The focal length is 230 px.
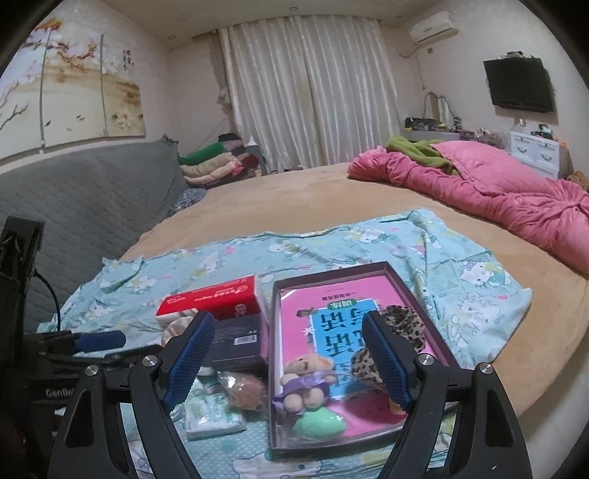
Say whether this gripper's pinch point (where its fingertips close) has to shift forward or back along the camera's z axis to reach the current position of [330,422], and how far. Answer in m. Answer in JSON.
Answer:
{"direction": "forward", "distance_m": 0.041}

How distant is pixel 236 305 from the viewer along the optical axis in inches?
12.42

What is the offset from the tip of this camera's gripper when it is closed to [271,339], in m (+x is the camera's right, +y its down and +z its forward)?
(-0.027, 0.086, 0.175)

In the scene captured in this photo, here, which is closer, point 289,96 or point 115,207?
point 115,207

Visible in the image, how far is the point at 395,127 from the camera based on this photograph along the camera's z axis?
2628mm

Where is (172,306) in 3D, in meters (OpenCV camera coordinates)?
(-0.191, 0.088, 0.328)

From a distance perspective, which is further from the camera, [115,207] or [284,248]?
[115,207]

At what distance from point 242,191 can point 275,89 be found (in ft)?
6.05

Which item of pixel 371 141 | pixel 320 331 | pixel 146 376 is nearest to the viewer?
pixel 146 376

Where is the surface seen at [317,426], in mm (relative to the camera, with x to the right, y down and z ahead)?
(26, 164, 168)

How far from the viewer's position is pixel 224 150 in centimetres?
184.1

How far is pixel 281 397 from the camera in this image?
203 millimetres

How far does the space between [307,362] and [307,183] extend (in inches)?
46.25

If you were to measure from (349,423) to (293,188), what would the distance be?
1.17 meters

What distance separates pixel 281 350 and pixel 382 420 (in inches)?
7.00

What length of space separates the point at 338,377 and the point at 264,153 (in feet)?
9.27

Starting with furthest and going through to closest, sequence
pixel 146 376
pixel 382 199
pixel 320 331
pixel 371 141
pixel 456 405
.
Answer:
1. pixel 371 141
2. pixel 382 199
3. pixel 320 331
4. pixel 456 405
5. pixel 146 376

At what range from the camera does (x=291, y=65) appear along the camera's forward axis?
2.15 metres

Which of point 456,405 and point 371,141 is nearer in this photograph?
point 456,405

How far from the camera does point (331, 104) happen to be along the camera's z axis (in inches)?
96.23

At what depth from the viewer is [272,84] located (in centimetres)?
226.4

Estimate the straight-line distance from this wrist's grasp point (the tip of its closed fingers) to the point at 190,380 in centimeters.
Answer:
6.9

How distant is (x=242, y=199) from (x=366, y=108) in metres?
2.45

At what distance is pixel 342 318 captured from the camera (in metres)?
0.35

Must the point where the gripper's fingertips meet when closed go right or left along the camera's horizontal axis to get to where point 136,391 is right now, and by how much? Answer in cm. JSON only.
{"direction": "left", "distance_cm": 5.2}

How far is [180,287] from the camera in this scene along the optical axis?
0.53m

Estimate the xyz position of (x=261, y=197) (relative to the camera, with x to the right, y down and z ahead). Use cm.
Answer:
(-14.9, -28.4, 115.8)
